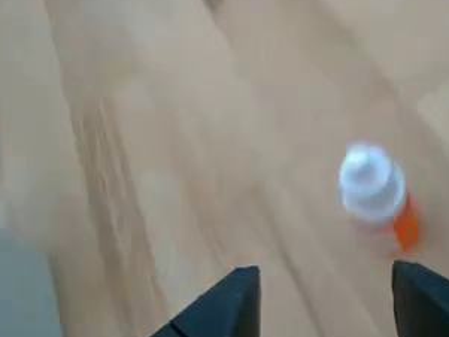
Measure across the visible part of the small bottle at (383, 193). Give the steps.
True span ≈ 1.8 cm
Endpoints: (357, 219), (403, 175)
Apparent span = √((403 - 357)² + (219 - 175)²) = 64 px
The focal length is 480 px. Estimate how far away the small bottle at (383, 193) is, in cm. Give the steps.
Distance = focal length × true span / apparent span = 480 × 1.8 / 64 = 13.5 cm
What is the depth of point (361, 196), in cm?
12.9
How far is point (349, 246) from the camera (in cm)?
17.0
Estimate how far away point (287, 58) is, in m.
0.225
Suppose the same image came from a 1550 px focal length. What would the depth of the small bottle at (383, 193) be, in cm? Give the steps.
Distance = focal length × true span / apparent span = 1550 × 1.8 / 64 = 43.6 cm
